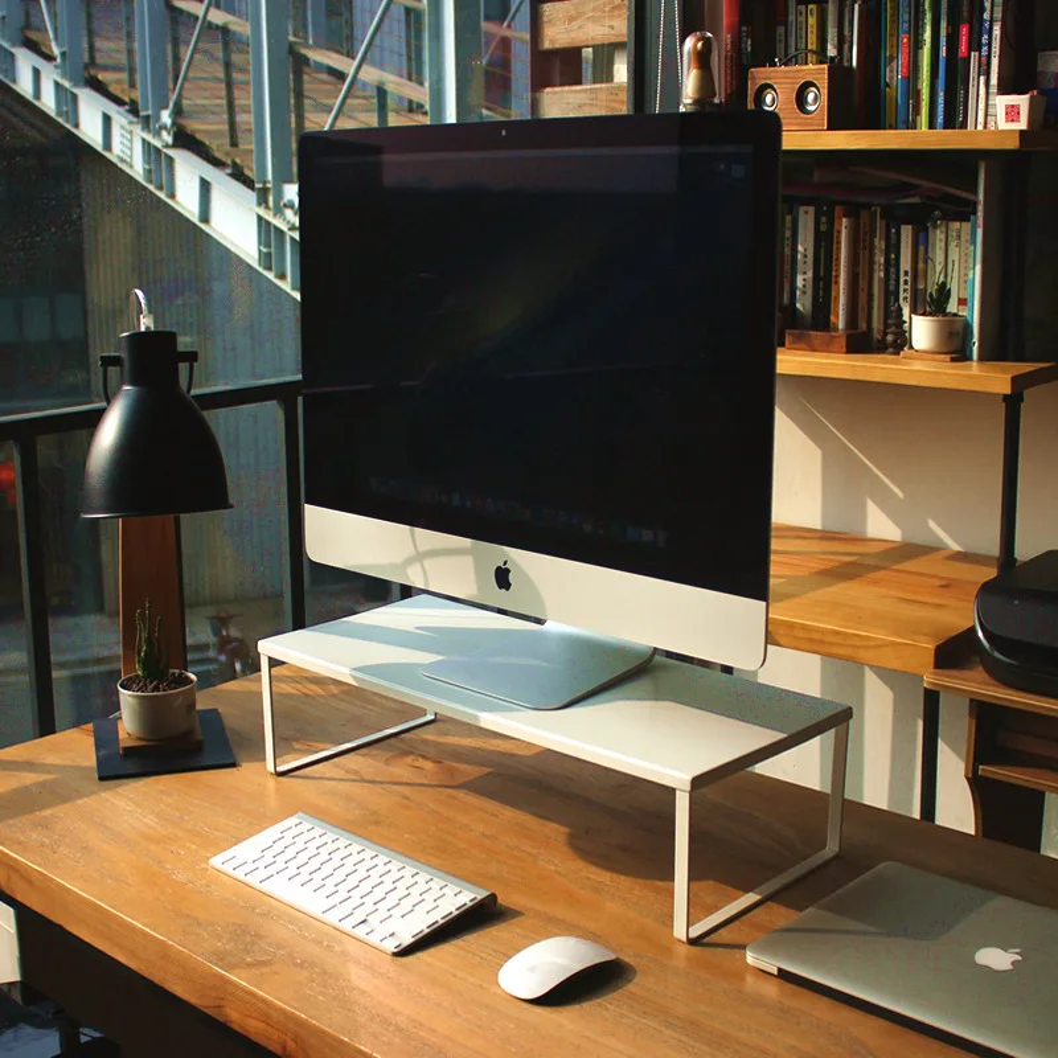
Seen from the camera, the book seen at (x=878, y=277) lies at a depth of 2.803 meters.
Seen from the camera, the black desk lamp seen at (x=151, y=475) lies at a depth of 1.999 meters.
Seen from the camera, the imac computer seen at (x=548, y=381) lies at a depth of 1.920 meters.
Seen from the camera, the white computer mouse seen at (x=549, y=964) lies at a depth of 1.664 meters.
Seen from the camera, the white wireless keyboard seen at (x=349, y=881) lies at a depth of 1.811 meters.
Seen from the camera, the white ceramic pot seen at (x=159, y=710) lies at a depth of 2.100 meters.
